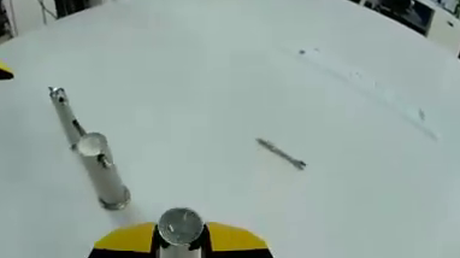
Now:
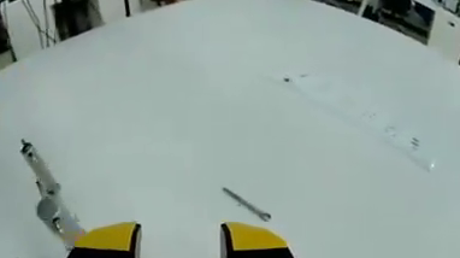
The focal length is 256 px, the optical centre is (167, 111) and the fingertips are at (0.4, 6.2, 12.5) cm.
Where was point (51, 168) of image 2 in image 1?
[76, 117]
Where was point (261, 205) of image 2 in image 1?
[293, 154]
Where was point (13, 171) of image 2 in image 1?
[30, 130]
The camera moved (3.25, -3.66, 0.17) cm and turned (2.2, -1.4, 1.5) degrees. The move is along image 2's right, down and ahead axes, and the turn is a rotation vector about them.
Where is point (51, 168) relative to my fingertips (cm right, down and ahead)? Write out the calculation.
In image 1: (76, 117)
Lens distortion: too large to triangulate
Depth by eye ≈ 26.3 cm
Right of the camera ≈ -13.2 cm
Down from the camera ≈ 6.4 cm
From the fingertips = (right, down, depth) - fingertips = (-13.2, 6.4, 26.3) - (0.4, 6.2, 12.5) = (-13.6, 0.2, 13.8) cm
Would the fingertips close on that exact spot? no
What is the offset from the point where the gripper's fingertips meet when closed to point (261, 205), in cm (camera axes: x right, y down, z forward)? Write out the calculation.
In image 1: (293, 154)
Lens distortion: too large to triangulate
Depth by eye ≈ 20.6 cm
Right of the camera ≈ 8.4 cm
Down from the camera ≈ 8.4 cm
From the fingertips = (right, down, depth) - fingertips = (8.4, 8.4, 20.6) - (0.4, 6.2, 12.5) = (8.0, 2.2, 8.1) cm
Would the fingertips close on that exact spot? no
